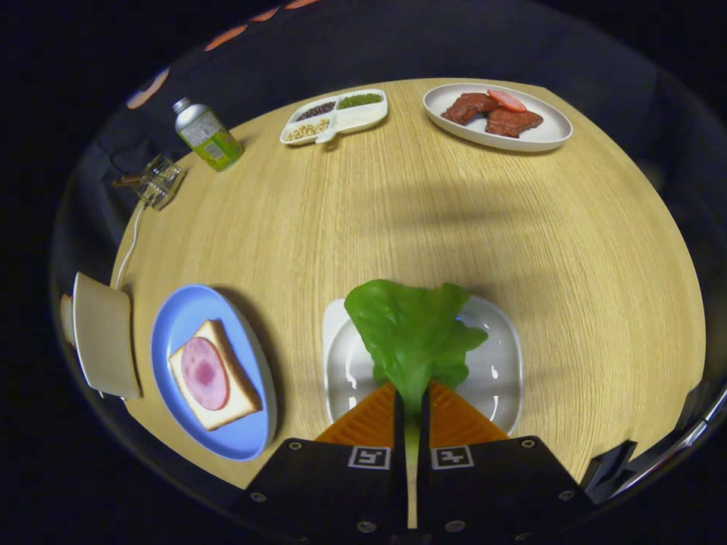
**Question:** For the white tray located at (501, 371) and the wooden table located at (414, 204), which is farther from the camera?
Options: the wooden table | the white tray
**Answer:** the wooden table

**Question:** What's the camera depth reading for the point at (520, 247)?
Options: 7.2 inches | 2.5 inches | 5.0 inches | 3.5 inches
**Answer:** 7.2 inches

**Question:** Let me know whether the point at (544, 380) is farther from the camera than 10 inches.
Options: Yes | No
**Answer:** No

